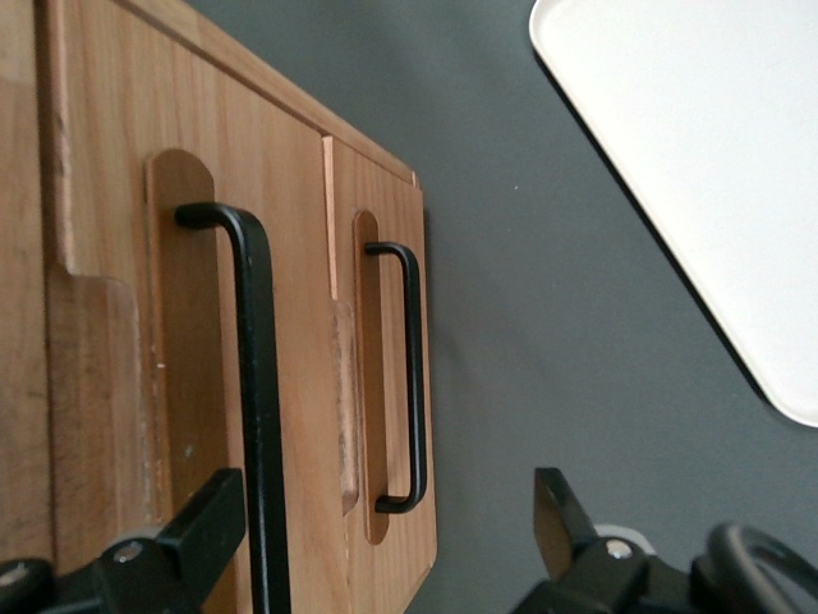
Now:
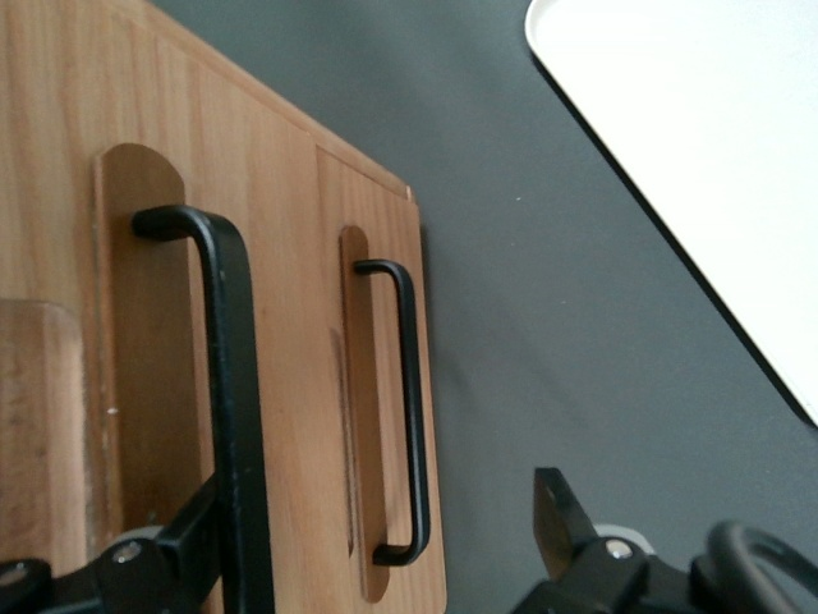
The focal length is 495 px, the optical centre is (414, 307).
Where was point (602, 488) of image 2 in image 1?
[581, 454]
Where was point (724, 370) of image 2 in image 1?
[694, 351]
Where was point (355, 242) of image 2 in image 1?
[367, 225]
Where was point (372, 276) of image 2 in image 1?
[381, 257]
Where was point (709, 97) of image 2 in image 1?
[696, 100]
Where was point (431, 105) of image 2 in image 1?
[437, 95]
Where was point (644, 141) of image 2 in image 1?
[634, 138]
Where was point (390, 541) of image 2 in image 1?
[390, 492]
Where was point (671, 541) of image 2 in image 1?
[639, 502]
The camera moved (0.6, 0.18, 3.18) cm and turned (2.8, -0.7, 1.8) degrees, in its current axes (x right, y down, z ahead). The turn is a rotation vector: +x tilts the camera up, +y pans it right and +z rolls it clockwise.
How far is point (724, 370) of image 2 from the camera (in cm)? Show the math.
Match in image 1: (694, 351)
Lens distortion: small
Corrected for the turn = (694, 351) rotated by (-2.8, 0.7, -1.8) degrees = (705, 367)
Shift in x = 705 - 724 = -19 px
Pixels from centre = 705 - 414 = 291 px
Depth = (focal length * move right - pixels from centre * move ahead) / shift = (495 * 0.6 - 291 * 3.18) / (-19) = (297 - 925.38) / (-19) = -628.38 / (-19) = 33.1 cm
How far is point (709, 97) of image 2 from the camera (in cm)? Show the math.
Match in image 1: (696, 100)
Lens distortion: small
Corrected for the turn = (696, 100) rotated by (-2.8, 0.7, -1.8) degrees = (692, 118)
Shift in y = 118 - 97 = 21 px
Pixels from centre = 118 - 307 = -189 px
Depth = (focal length * move down - pixels from centre * move ahead) / shift = (495 * 0.18 - (-189) * 3.18) / 21 = (89.1 - (-601.02)) / 21 = 690.12 / 21 = 32.9 cm
